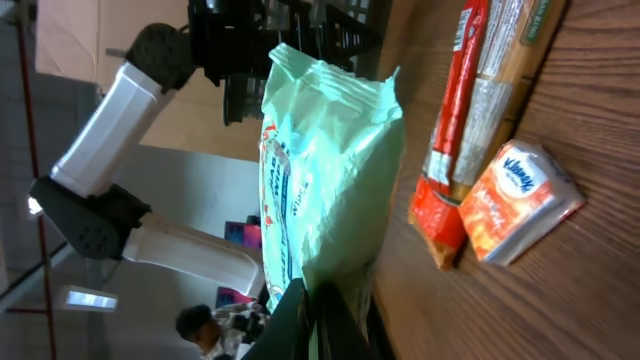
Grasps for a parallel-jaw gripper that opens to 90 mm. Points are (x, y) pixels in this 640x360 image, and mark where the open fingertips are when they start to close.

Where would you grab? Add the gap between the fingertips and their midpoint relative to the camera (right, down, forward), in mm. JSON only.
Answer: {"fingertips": [[530, 128], [582, 220]], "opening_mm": 74, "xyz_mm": [144, -6, 196]}

